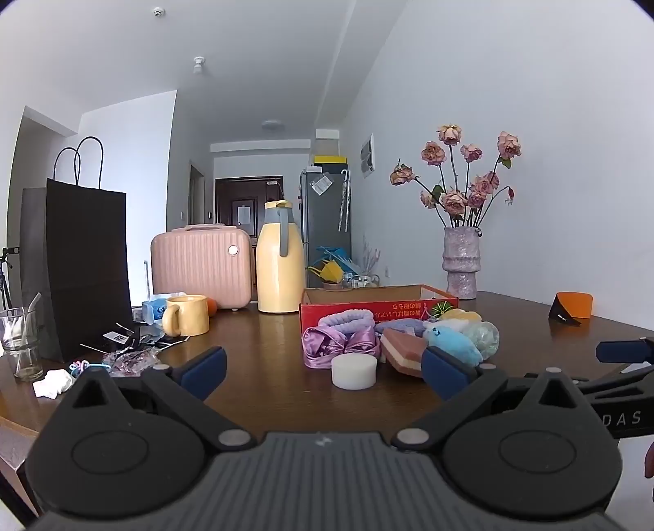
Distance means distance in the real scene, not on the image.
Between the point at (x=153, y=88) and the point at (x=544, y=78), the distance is 3.44 m.
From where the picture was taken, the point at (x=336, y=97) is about 3.06 m away.
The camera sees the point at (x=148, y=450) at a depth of 0.05 m.
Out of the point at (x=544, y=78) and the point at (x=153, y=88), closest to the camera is the point at (x=544, y=78).
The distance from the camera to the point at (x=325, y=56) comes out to 2.33 m.
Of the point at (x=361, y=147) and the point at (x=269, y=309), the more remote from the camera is the point at (x=361, y=147).
